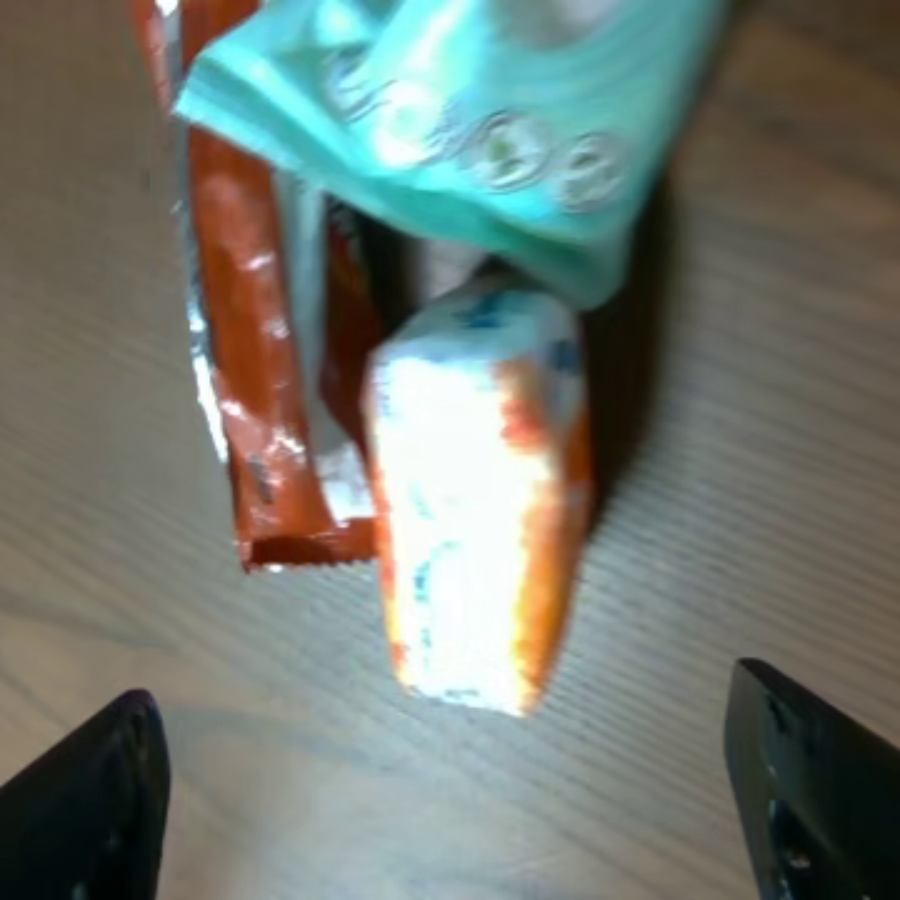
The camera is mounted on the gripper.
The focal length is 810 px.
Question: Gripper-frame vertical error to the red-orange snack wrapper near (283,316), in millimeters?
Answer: 29 up

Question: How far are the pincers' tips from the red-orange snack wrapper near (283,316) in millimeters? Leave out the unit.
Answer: 89

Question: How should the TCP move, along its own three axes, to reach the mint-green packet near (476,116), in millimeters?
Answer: 8 right, 66 up, 57 forward

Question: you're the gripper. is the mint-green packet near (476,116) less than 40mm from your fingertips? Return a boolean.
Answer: False

